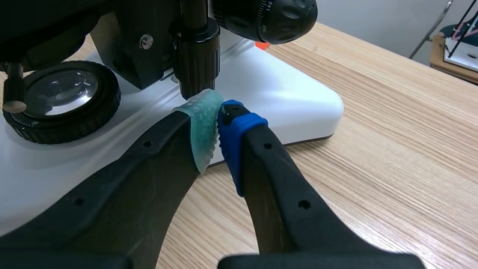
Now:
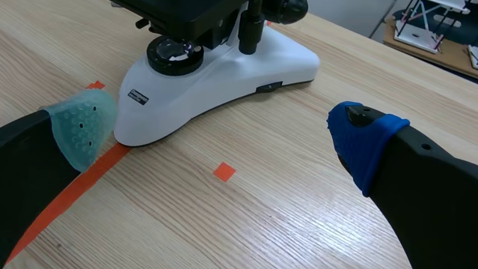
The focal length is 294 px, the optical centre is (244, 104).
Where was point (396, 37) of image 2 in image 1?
[447, 58]
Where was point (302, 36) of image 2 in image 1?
[320, 61]
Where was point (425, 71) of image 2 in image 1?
out of view
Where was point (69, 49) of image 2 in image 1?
out of view
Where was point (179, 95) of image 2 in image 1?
[53, 182]
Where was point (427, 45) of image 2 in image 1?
out of view
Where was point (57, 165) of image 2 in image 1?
on the gripper
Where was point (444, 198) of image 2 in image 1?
on the gripper
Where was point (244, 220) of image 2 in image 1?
out of view
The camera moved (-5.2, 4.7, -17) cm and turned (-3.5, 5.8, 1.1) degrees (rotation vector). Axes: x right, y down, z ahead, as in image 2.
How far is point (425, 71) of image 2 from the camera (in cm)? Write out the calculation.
Match in image 1: out of view, so can't triangulate
Estimated depth ≈ 51.4 cm
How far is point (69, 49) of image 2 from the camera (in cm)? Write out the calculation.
Match in image 1: out of view, so can't triangulate
Estimated depth ≈ 43.9 cm
